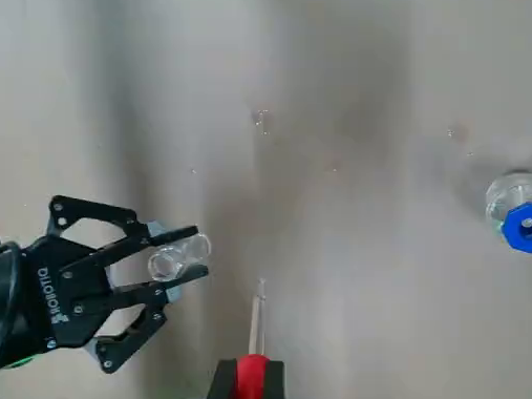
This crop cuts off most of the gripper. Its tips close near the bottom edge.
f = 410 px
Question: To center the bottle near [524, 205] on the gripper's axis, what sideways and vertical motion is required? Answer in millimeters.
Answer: Right 186 mm, then up 62 mm

